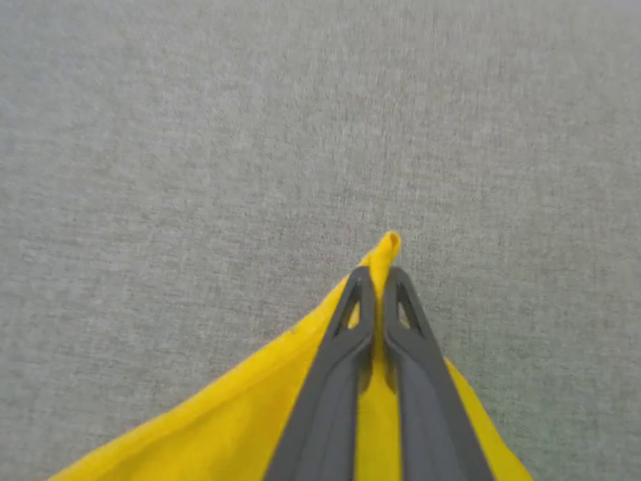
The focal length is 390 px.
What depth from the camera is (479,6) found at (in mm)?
162

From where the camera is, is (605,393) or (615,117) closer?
(605,393)

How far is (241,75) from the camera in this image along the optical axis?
15.5cm

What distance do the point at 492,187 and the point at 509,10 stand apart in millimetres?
92

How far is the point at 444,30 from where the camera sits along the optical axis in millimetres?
157

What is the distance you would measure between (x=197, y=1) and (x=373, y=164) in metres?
0.108

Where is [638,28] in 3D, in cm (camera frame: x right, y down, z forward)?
(14.8, -10.0, 15.5)

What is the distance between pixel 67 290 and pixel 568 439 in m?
0.169

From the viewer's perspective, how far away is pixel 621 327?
0.390 feet

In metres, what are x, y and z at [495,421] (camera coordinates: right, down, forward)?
(0.055, 0.057, 0.116)

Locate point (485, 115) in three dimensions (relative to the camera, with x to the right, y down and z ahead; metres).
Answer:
(0.065, -0.050, 0.144)

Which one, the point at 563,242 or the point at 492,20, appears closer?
the point at 563,242

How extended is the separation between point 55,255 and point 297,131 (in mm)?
92

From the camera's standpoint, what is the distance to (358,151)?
0.142 metres

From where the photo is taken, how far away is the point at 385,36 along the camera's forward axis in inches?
6.19

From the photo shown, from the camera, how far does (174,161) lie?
0.147m

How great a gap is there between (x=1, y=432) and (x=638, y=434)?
0.657ft

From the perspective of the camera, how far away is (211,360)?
0.128m

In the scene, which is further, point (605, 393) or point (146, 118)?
point (146, 118)

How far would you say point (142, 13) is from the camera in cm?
17.0

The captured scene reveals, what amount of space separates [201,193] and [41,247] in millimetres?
56
